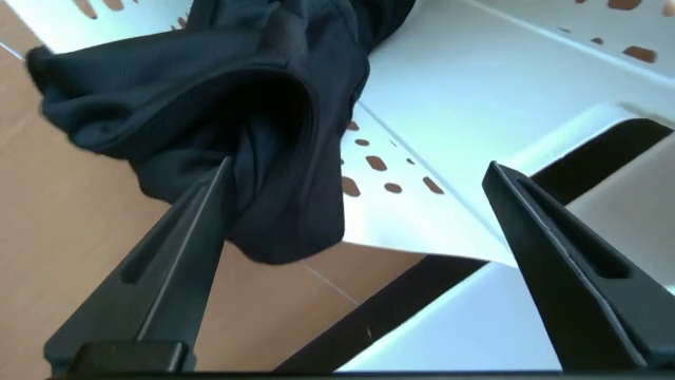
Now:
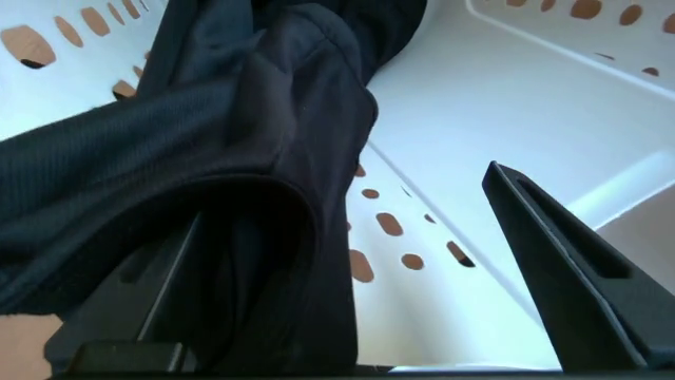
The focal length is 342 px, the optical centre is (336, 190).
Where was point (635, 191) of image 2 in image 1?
[581, 139]
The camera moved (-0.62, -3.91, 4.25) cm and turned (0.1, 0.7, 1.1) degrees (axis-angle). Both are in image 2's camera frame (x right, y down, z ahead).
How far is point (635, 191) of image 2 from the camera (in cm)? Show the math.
Same point in image 1: (581, 139)
Lens distortion: small
Corrected for the turn = (581, 139) rotated by (-0.1, -0.7, -1.1) degrees = (574, 135)
Parallax in x = 574 - 635 = -61 px
Pixels from centre = 574 - 336 = 238 px
Depth = (focal length * move right - pixels from centre * move ahead) / parallax = (342 * (-0.62) - 238 * 4.25) / (-61) = (-212.04 - 1011.5) / (-61) = -1223.54 / (-61) = 20.1 cm
